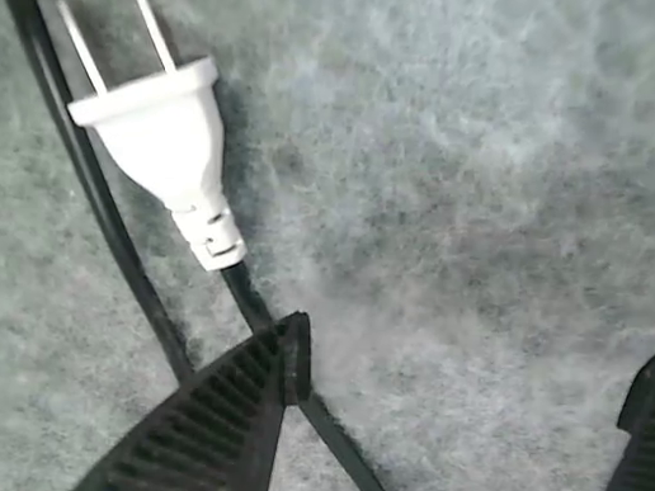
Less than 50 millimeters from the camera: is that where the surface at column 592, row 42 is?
no
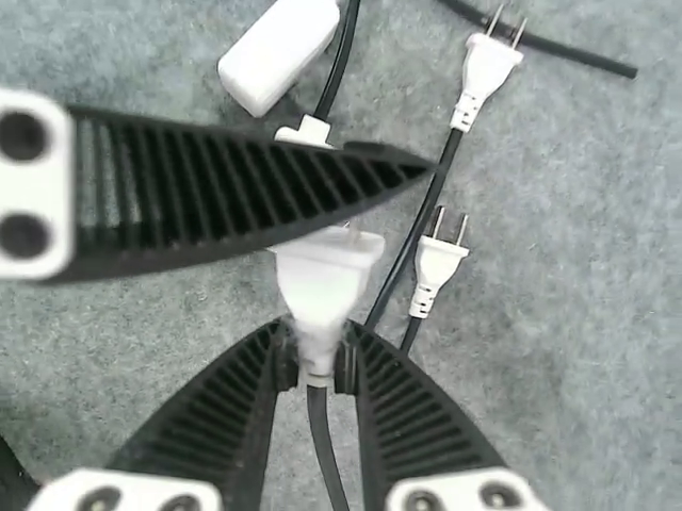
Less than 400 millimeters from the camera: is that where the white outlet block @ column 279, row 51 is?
yes
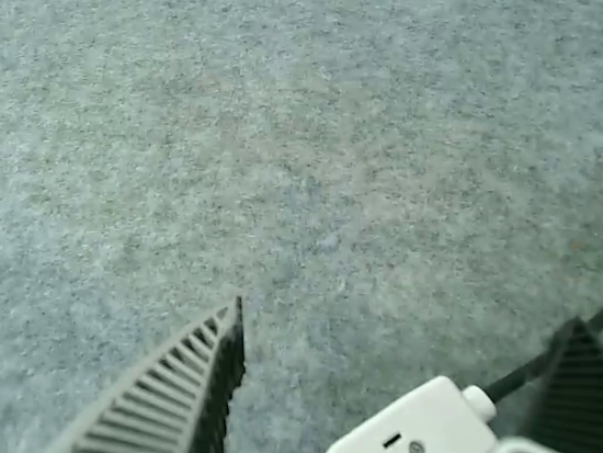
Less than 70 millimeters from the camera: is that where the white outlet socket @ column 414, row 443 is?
no
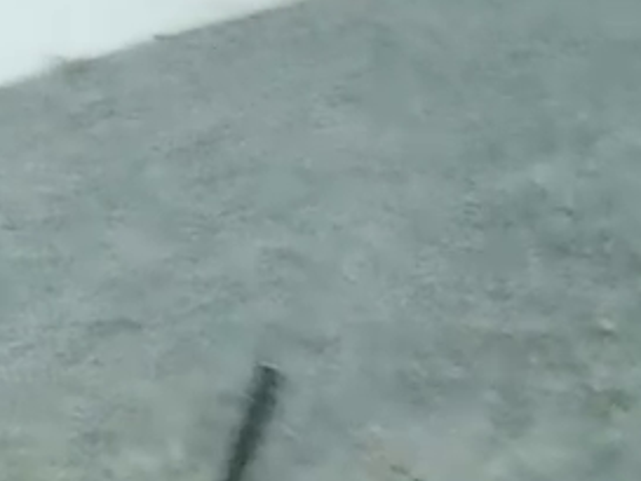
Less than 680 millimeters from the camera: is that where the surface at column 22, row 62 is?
yes
